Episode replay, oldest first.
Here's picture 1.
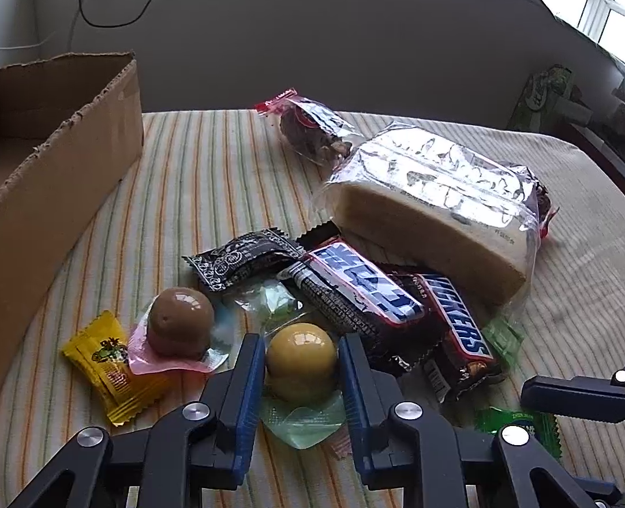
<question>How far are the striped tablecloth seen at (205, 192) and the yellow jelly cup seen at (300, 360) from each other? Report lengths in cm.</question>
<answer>12.0 centimetres</answer>
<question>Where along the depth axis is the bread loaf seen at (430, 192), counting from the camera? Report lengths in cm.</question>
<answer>16.7 centimetres</answer>
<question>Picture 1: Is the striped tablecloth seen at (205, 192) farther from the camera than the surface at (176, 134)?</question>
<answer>nope</answer>
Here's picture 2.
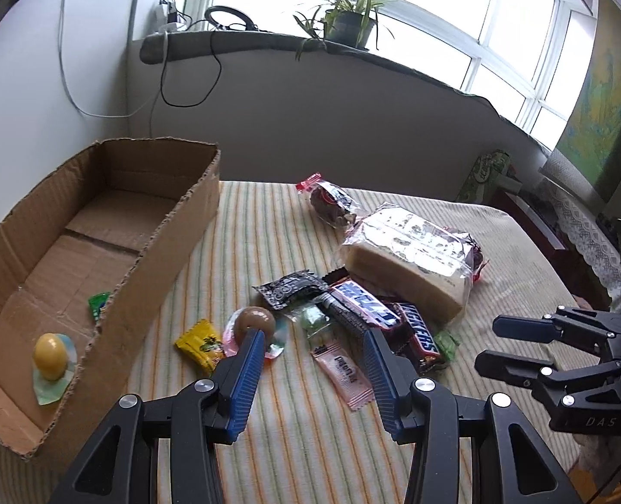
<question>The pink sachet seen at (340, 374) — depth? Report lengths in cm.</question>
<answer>15.6 centimetres</answer>
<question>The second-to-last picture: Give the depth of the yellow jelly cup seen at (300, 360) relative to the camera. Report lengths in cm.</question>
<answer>11.4 centimetres</answer>
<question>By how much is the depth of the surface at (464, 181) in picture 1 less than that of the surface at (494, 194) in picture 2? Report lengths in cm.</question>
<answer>60.8 centimetres</answer>
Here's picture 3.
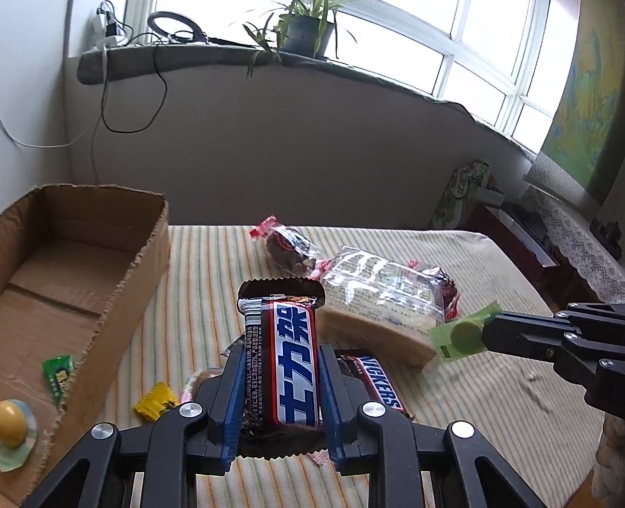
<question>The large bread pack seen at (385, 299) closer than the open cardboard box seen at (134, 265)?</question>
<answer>nope</answer>
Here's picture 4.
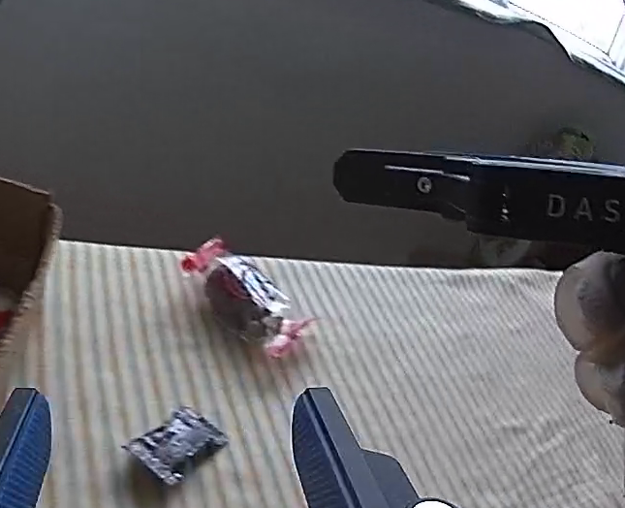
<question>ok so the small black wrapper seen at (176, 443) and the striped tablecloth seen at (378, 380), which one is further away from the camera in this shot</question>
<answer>the striped tablecloth</answer>
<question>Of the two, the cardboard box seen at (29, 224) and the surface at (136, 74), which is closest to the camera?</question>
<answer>the cardboard box seen at (29, 224)</answer>
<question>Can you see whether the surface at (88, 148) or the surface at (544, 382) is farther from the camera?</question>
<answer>the surface at (88, 148)</answer>
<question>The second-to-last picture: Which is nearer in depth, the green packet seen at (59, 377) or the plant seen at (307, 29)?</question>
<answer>the green packet</answer>
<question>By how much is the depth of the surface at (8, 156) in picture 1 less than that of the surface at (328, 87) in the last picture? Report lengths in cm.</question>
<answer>61.8 centimetres</answer>
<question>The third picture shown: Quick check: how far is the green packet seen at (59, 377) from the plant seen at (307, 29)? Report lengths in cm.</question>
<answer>72.3 centimetres</answer>
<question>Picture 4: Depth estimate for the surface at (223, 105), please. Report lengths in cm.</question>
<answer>75.3 centimetres</answer>
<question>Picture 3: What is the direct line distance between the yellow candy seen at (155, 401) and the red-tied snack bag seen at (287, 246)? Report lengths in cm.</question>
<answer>17.4 centimetres</answer>
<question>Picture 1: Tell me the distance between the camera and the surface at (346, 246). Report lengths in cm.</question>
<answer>15.7 centimetres</answer>
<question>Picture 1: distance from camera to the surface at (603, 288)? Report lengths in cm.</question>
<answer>20.0 centimetres</answer>
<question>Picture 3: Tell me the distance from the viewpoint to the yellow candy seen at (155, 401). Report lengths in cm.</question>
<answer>15.1 centimetres</answer>
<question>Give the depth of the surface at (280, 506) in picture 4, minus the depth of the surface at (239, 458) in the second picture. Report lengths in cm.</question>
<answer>15.3 centimetres</answer>
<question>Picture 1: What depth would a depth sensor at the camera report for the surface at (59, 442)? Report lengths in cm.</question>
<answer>9.1 centimetres</answer>
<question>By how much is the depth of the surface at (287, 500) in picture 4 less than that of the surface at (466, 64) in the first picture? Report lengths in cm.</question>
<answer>40.4 centimetres</answer>
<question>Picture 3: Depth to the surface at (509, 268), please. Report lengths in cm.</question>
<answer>42.2 centimetres</answer>
